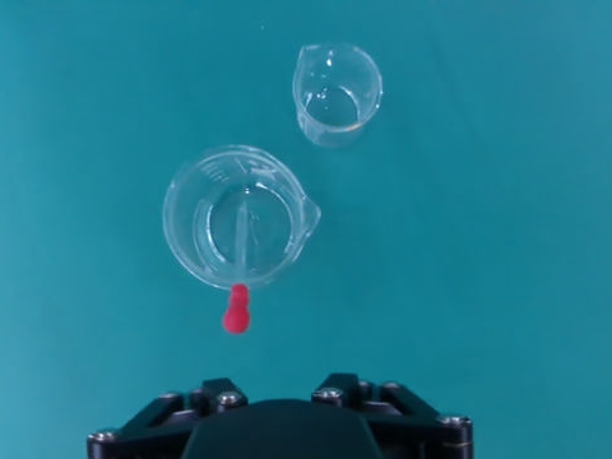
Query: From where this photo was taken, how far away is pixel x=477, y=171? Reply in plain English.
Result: The distance from the camera to pixel x=477, y=171 is 45.7 centimeters.
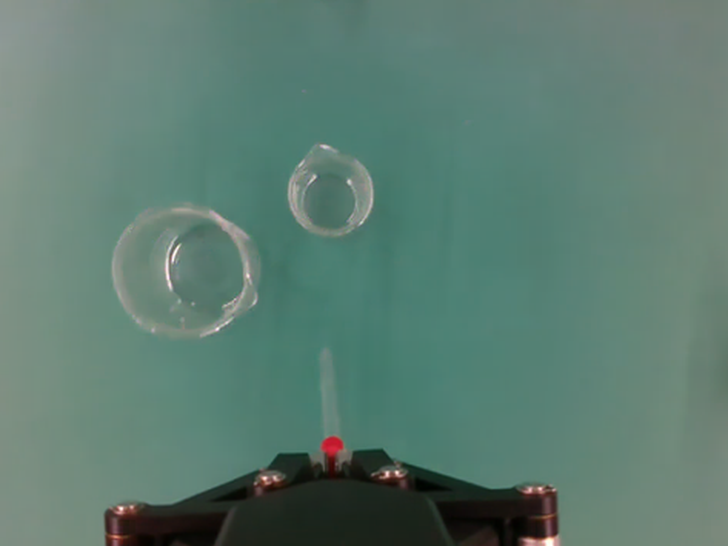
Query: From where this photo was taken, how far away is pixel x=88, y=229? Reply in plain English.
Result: The distance from the camera to pixel x=88, y=229 is 54.3 centimeters.
